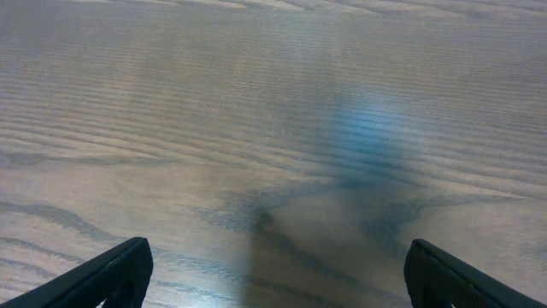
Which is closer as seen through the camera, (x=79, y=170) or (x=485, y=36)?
(x=79, y=170)

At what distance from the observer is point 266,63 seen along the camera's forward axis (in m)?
0.252

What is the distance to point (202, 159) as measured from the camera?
0.704ft

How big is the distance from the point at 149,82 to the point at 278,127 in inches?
5.05

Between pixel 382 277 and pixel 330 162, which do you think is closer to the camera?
pixel 382 277

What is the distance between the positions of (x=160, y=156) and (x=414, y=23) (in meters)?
0.262

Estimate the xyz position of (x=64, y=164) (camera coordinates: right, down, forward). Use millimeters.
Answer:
(-169, 8, 220)

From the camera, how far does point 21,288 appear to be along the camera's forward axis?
0.597 ft

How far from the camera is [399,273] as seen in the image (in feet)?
0.567

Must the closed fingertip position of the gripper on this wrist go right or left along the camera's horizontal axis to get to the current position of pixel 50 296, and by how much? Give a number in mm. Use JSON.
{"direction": "left", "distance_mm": 46}

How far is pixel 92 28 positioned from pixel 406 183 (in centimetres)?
33.6

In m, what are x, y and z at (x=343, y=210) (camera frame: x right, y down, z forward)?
(0.046, 0.039, 0.192)

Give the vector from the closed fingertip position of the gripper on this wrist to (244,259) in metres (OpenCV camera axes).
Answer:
(-0.020, 0.035, 0.086)

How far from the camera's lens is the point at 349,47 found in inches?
10.05

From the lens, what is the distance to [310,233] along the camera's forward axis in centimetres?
18.7

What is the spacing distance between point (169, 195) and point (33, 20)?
0.272 metres

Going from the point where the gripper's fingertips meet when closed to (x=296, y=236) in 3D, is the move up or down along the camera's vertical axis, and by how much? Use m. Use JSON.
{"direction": "down", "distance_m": 0.021}

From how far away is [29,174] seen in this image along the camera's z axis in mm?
218

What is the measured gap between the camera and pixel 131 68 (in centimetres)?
26.0

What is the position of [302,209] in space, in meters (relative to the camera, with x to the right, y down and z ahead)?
(0.019, 0.038, 0.194)

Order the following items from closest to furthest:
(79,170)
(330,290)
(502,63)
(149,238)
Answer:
1. (330,290)
2. (149,238)
3. (79,170)
4. (502,63)

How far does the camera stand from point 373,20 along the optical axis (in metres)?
0.268

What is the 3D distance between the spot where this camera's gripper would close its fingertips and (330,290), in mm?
97

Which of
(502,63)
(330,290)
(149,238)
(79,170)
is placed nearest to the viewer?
(330,290)

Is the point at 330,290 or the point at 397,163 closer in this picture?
the point at 330,290

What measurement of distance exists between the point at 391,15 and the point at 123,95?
265 mm

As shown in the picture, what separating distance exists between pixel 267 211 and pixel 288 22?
7.45 inches
